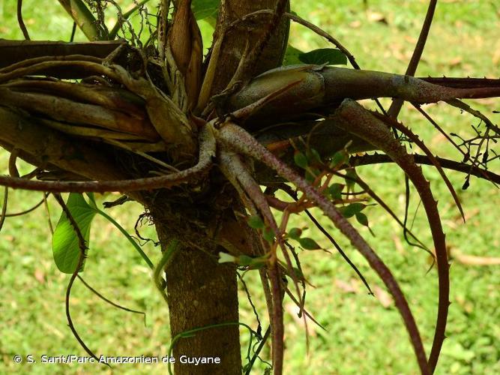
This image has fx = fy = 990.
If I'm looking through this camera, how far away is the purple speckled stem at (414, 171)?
96.7cm

